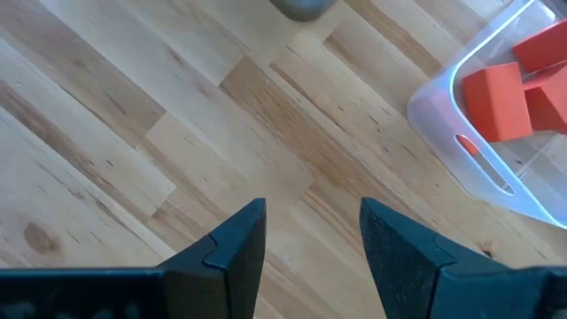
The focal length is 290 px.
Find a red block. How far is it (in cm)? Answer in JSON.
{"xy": [546, 87], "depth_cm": 23.3}
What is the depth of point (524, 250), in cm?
26.7
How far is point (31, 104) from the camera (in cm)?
24.6
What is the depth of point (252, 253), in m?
0.08
